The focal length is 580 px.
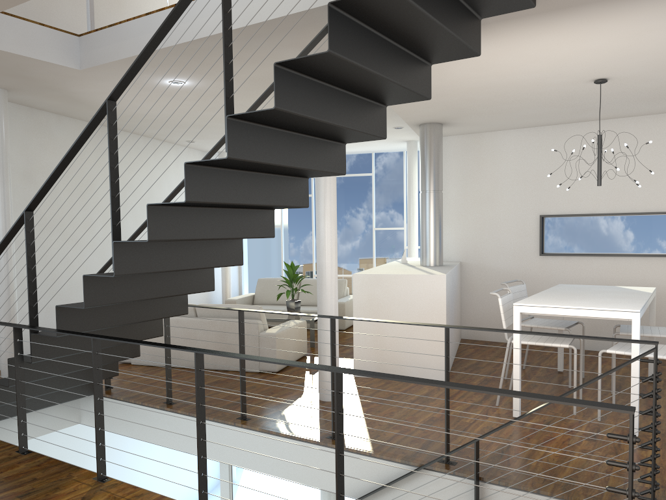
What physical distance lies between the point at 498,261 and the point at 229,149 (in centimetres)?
431

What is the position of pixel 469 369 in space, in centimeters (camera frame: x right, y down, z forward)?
(116, 89, 492)

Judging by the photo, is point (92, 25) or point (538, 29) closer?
point (538, 29)

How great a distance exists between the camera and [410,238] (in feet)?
26.0

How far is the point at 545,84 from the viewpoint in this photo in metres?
4.04

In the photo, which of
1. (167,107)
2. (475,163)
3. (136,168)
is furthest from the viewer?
(136,168)

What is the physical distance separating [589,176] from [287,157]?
3.93m

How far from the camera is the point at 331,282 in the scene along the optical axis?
4010mm

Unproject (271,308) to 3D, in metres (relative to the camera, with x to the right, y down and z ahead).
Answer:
(-0.77, 0.54, 7.25)

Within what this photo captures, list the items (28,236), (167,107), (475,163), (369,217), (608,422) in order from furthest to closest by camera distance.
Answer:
(369,217), (475,163), (167,107), (608,422), (28,236)

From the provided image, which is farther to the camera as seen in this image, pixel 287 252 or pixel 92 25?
pixel 287 252

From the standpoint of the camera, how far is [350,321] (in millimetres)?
7100

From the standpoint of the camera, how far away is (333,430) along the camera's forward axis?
3.31 m

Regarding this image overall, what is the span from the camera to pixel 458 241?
626cm

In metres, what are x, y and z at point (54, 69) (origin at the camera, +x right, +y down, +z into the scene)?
(-2.04, -1.43, 4.21)

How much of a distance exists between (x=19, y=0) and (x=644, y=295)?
4127 millimetres

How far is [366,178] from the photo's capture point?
29.9ft

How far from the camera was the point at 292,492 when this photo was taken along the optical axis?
14.8ft

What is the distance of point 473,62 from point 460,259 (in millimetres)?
3039

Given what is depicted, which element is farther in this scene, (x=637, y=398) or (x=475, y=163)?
(x=475, y=163)

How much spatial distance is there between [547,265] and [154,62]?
4.07m

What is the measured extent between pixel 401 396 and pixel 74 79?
348 centimetres

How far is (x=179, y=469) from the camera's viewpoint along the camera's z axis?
7.86 meters
